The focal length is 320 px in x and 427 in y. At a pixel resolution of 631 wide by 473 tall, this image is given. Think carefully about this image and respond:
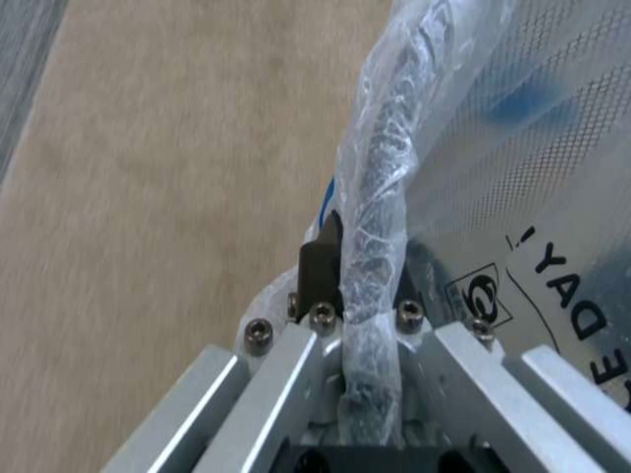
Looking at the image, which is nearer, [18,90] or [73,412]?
[73,412]

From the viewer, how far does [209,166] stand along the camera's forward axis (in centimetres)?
41.9

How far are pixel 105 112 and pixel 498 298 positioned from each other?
481 mm

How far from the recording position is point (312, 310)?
10.3 cm

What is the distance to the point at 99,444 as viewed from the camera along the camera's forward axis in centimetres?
32.2

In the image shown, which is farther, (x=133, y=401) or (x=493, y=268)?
(x=133, y=401)

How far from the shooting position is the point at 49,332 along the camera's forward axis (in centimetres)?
34.0

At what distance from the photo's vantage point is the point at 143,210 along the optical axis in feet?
1.280

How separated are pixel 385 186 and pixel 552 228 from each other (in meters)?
0.169

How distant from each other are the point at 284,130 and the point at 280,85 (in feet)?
0.192

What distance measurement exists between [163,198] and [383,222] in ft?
1.197

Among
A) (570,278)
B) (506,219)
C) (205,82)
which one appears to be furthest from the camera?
(205,82)

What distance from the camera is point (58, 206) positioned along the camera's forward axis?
0.375 m

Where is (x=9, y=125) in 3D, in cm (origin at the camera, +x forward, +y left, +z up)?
(39.8, 38.8, 10.7)

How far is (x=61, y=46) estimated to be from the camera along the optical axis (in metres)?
0.429

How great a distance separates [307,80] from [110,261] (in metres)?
0.322

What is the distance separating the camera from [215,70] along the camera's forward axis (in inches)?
18.04

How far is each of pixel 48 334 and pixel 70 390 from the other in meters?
0.053

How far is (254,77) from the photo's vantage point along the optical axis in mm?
465

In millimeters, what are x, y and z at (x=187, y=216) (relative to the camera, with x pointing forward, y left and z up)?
(397, 160, 21)

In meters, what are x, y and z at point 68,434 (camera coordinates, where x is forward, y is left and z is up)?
(0.320, 0.253, -0.150)

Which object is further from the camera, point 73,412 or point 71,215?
point 71,215

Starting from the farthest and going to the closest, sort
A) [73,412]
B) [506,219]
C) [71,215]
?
[71,215]
[73,412]
[506,219]
